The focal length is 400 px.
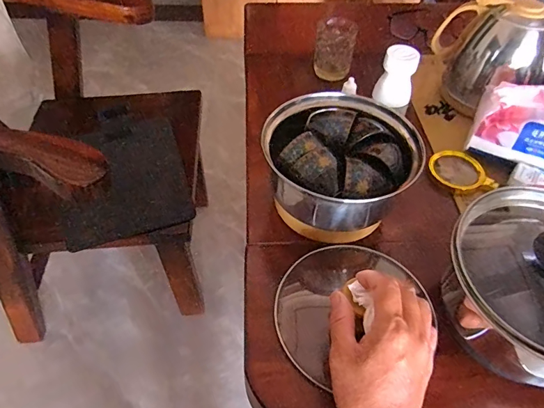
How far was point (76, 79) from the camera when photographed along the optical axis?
1.012 m

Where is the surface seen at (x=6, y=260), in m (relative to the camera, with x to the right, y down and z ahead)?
(-0.508, 0.107, 0.772)

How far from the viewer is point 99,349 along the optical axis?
1.056 m

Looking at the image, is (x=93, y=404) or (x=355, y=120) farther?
(x=93, y=404)

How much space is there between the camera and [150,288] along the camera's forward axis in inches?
45.20

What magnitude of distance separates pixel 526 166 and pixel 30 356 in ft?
3.857

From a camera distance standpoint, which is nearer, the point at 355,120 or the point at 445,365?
the point at 445,365

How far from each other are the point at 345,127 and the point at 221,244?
86.6cm

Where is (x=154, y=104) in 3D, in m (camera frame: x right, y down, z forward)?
(-0.309, -0.264, 1.063)

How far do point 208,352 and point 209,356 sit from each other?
0.011 meters

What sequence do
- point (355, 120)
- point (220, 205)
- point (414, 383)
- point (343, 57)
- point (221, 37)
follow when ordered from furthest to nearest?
point (221, 37) > point (220, 205) > point (343, 57) > point (355, 120) > point (414, 383)

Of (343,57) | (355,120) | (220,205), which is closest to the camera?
(355,120)

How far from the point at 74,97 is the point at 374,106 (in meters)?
0.869

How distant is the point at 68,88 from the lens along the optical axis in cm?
101.7

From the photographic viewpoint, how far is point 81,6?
2.881ft

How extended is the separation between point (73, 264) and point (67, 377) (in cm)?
31.9

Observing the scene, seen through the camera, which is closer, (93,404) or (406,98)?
(406,98)

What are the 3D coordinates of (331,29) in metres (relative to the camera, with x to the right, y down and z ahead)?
(0.094, -0.275, 0.636)

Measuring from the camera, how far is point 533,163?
49.3 centimetres

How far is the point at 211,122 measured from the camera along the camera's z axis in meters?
1.641

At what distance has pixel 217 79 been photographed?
176.3 centimetres

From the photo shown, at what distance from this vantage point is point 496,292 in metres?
0.379

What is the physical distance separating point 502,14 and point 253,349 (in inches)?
21.17
